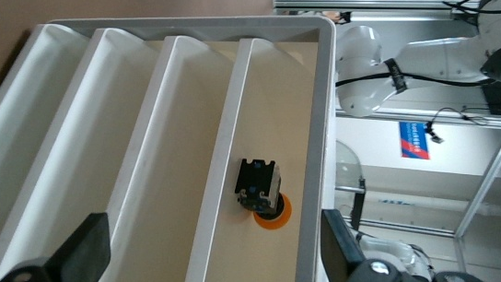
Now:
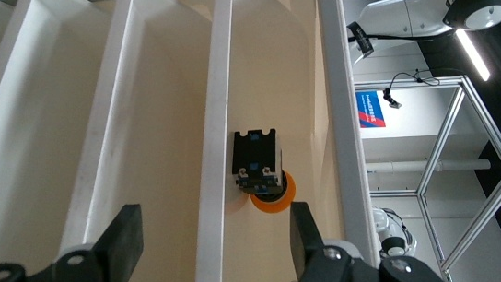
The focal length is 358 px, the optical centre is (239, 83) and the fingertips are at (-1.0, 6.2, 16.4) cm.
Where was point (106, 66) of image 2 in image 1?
[148, 97]
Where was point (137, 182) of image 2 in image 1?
[162, 185]
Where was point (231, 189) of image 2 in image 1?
[234, 204]
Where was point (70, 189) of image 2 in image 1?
[111, 187]
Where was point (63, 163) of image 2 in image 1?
[108, 164]
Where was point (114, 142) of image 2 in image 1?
[147, 155]
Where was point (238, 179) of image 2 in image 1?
[239, 197]
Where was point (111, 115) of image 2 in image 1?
[147, 135]
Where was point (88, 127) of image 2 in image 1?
[129, 143]
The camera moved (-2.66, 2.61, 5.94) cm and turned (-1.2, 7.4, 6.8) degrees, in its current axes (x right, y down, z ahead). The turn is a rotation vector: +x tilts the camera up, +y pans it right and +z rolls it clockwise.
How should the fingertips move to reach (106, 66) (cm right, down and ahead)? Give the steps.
In image 1: (148, 97)
Lens distortion: small
Without the rotation = (148, 97) rotated by (1.2, -7.4, -6.8) degrees = (99, 104)
Shift in y = 104 - 66 = 38 px
Pixels from centre = 104 - 83 = 21 px
Depth = (focal length × move down - pixels from centre × move ahead) / shift = (358 × 2.61 - 21 × 5.94) / 38 = (934.38 - 124.74) / 38 = 809.64 / 38 = 21.3 cm
Right of the camera = (x - centre x) × depth / focal length = (106 - 239) × 21.3 / 358 = -7.9 cm
Down from the camera = (y - centre y) × depth / focal length = (66 - 83) × 21.3 / 358 = -1.0 cm
From the fingertips = (right, down, depth) - fingertips = (-7.9, -1.0, 21.3) - (-1.0, 6.2, 16.4) = (-6.9, -7.2, 4.9) cm
Between the fingers? no
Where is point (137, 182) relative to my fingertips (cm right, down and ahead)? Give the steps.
In image 1: (162, 185)
Lens distortion: small
Without the rotation = (162, 185) rotated by (1.2, -7.4, -6.8) degrees = (125, 192)
Shift in x = 125 - 137 = -12 px
Pixels from centre = 125 - 239 = -114 px
Depth = (focal length × move right - pixels from centre × move ahead) / shift = (358 × (-2.66) - (-114) × 5.94) / (-12) = (-952.28 - (-677.16)) / (-12) = -275.12 / (-12) = 22.9 cm
Right of the camera = (x - centre x) × depth / focal length = (137 - 239) × 22.9 / 358 = -6.5 cm
Down from the camera = (y - centre y) × depth / focal length = (182 - 83) × 22.9 / 358 = 6.3 cm
From the fingertips = (right, down, depth) - fingertips = (-6.5, 6.3, 22.9) - (-1.0, 6.2, 16.4) = (-5.5, 0.1, 6.5) cm
Between the fingers? no
